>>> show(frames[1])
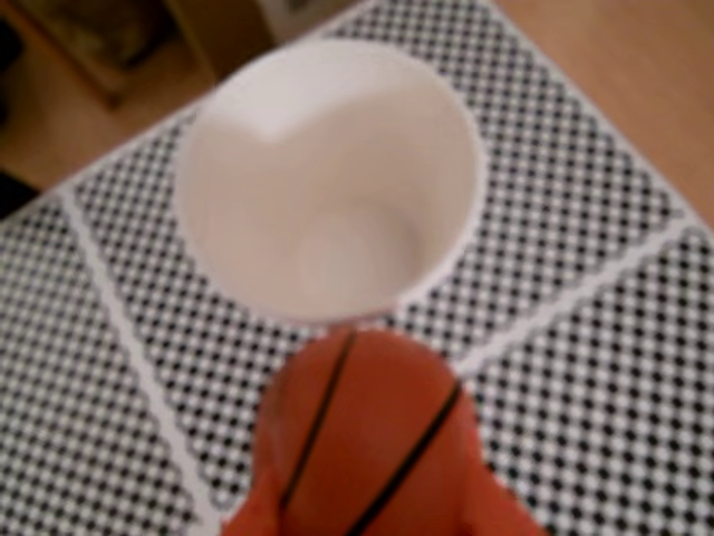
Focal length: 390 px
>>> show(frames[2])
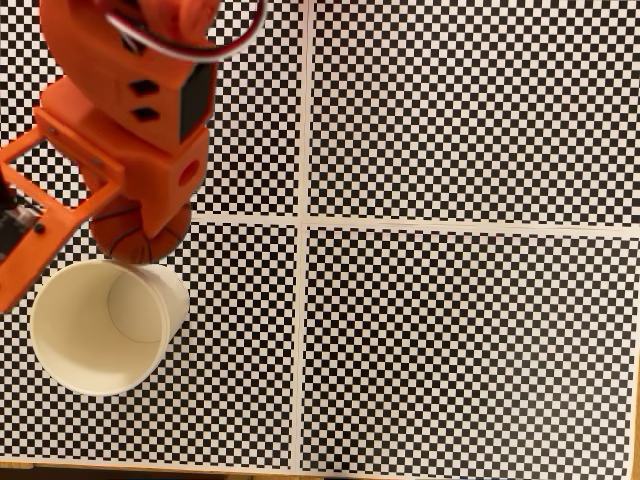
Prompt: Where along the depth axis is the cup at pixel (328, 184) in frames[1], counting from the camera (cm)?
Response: Around 15.9 cm.

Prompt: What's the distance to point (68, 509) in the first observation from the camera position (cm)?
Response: Looks like 19.1 cm.

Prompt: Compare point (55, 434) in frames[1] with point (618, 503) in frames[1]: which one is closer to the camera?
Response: Point (618, 503) in frames[1] is closer to the camera.

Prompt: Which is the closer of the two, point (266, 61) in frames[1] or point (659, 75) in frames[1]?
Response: Point (266, 61) in frames[1], I think.

